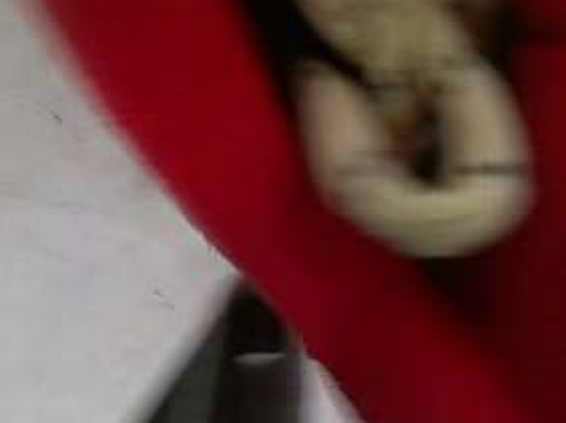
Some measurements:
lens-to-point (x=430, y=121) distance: 3 inches
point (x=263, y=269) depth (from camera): 3 inches
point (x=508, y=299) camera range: 3 inches
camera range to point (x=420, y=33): 3 inches
